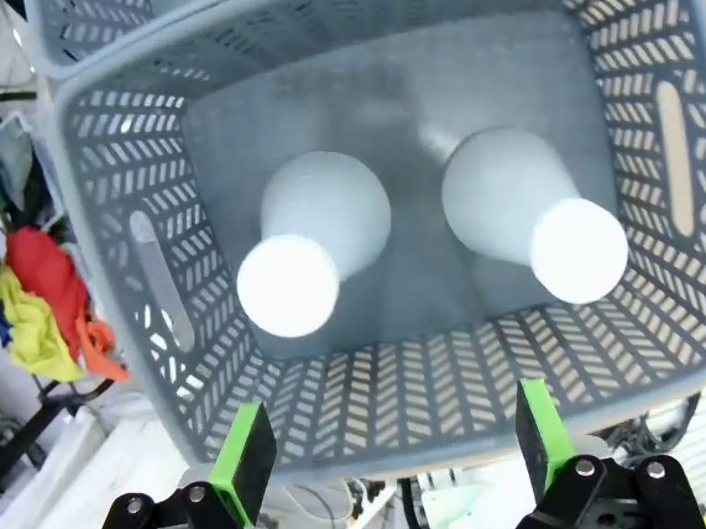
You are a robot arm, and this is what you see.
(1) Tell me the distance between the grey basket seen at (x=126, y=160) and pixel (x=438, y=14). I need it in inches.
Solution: About 8 in.
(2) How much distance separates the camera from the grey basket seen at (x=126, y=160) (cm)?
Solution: About 22 cm.
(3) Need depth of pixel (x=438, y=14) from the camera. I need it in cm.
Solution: About 23 cm.
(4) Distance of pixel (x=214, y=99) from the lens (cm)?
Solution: About 28 cm.
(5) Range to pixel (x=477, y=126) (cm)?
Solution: About 27 cm.
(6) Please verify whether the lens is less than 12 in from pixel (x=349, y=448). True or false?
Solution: True.
